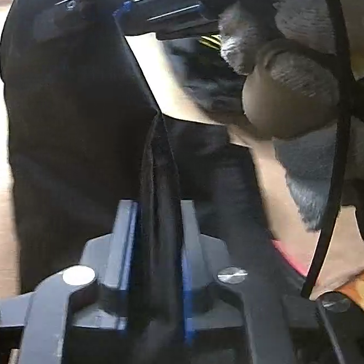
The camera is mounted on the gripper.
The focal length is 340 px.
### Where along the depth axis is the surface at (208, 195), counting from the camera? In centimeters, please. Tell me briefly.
From the lens, the surface at (208, 195) is about 28.7 centimeters away.

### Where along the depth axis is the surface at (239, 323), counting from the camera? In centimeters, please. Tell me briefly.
From the lens, the surface at (239, 323) is about 7.2 centimeters away.

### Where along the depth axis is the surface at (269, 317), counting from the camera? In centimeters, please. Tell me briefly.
From the lens, the surface at (269, 317) is about 6.9 centimeters away.

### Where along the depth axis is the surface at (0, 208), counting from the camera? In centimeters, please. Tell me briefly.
From the lens, the surface at (0, 208) is about 22.3 centimeters away.

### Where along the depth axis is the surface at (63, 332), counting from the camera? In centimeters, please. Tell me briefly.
From the lens, the surface at (63, 332) is about 6.2 centimeters away.

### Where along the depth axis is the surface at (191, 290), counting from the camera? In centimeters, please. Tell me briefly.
From the lens, the surface at (191, 290) is about 8.0 centimeters away.

